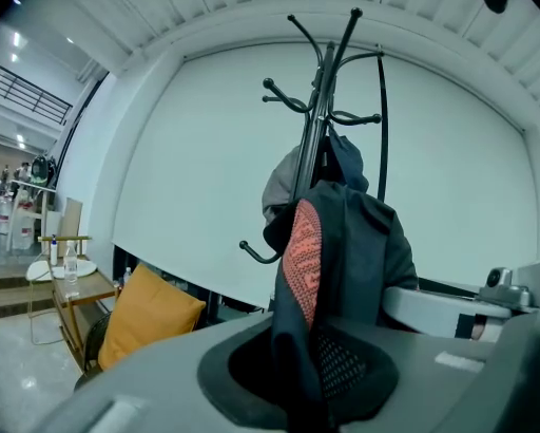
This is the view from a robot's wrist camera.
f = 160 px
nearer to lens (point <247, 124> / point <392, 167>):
Point <392, 167>
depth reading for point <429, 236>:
51.8 cm
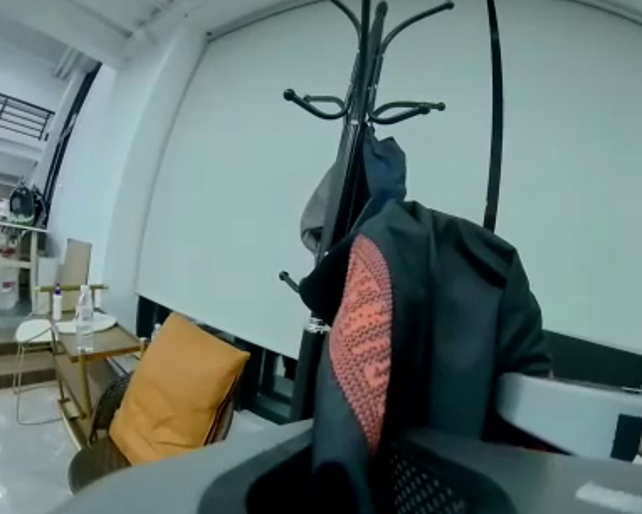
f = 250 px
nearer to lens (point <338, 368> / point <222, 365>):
Point <338, 368>
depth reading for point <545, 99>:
62.4 cm
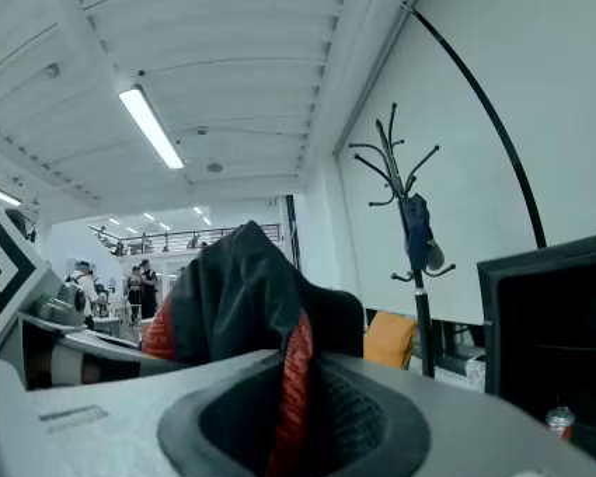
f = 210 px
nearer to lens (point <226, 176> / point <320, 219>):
Point <320, 219>
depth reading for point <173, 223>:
429.6 cm
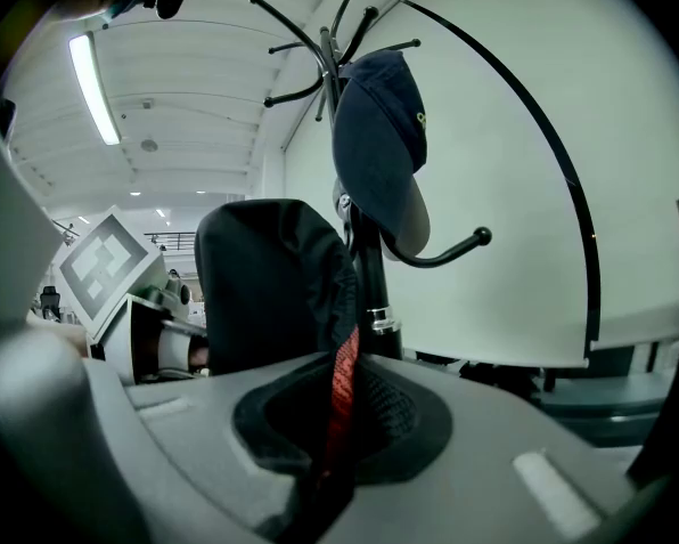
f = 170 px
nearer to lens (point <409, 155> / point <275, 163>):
Point <409, 155>
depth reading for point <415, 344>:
53.8 cm
